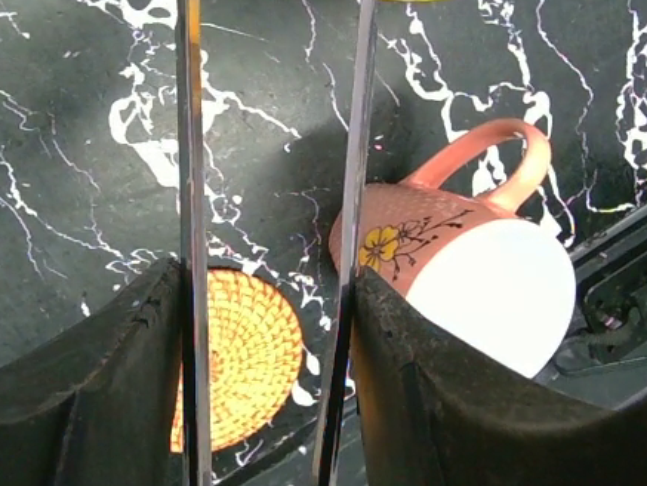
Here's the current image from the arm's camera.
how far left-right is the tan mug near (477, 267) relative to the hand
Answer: 79 millimeters right.
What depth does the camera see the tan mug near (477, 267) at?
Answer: 244 millimeters.
